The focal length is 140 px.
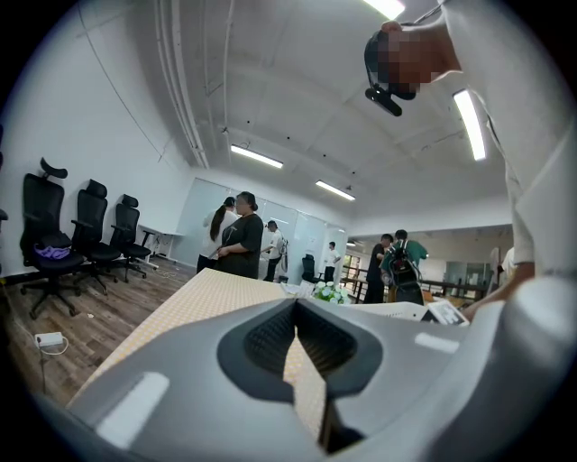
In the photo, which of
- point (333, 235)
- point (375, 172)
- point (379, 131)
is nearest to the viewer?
point (379, 131)

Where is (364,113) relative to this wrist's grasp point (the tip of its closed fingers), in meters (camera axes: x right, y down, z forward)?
(1.353, -2.236, 1.761)

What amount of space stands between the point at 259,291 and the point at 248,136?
3.41 m

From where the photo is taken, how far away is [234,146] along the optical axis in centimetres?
240.8

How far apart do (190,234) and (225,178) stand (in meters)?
1.80

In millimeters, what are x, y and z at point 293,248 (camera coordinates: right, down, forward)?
(67, 531, 4006)

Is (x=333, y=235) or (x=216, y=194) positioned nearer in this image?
(x=216, y=194)

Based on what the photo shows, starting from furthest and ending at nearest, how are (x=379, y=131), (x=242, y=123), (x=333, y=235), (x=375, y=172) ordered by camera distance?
(x=333, y=235) > (x=375, y=172) > (x=242, y=123) > (x=379, y=131)

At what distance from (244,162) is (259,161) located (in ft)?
1.44

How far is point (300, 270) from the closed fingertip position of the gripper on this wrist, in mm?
4092

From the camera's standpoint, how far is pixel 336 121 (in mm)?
2238

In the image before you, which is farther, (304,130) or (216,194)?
(216,194)

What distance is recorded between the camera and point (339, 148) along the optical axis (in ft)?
9.64

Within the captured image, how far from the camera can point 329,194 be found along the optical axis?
462.3cm

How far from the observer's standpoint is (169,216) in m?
2.59

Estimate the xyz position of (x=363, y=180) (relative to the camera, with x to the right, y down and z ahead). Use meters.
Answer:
(2.272, -1.592, 3.828)

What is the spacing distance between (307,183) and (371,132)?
2.47 m

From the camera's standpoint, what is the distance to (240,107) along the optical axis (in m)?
2.25

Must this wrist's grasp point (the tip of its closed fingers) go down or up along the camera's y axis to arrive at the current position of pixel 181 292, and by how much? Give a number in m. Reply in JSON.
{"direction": "down", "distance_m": 0.209}

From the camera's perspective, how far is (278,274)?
3.68m

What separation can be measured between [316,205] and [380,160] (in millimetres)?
2308

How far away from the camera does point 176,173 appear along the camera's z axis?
2461mm

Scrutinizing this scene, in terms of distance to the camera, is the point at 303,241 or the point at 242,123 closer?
the point at 242,123

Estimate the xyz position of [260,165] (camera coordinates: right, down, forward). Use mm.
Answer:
(-945, -1985, 3852)

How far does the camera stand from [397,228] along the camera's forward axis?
3172 mm

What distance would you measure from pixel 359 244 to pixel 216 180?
6.00 metres

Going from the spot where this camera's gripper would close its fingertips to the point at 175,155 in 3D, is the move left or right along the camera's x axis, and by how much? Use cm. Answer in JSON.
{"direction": "left", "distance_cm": 251.7}
